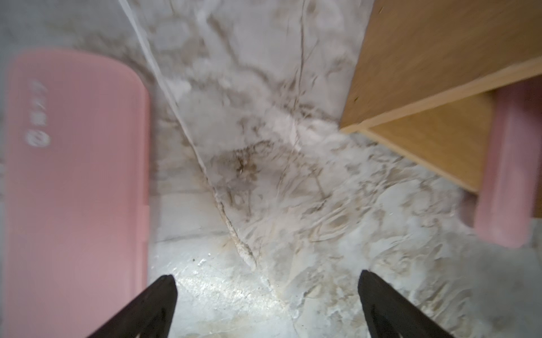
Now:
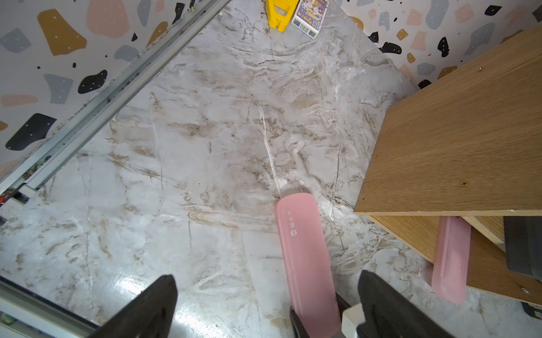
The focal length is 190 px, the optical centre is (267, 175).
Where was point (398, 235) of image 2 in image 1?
[420, 156]
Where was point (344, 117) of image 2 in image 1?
out of view
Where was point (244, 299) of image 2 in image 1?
hidden
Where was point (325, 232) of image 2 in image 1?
[286, 174]
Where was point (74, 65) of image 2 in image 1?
out of view
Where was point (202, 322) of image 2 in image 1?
out of view
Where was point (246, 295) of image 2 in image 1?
hidden
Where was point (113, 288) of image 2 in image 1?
out of view
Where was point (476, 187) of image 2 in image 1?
out of view
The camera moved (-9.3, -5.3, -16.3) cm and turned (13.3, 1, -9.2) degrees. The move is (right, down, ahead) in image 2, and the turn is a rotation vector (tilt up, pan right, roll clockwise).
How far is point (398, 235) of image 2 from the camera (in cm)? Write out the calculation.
Match in image 1: (420, 156)
Lens distortion: small
Without the rotation = (420, 156) rotated by (-13.3, -1, 9.2) degrees = (415, 225)
Shift in x = 415 - 398 = 17 px
Pixels from centre = 415 - 267 = 148 px
Depth = (focal length * move right - pixels from centre * move ahead) / shift = (190 * (-9.3) - 148 * (-16.3)) / 17 = (-1767 - (-2412.4)) / 17 = 645.4 / 17 = 38.0 cm
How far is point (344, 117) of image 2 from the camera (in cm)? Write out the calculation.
Match in image 1: out of view, so can't triangulate
Estimated depth: about 40.0 cm
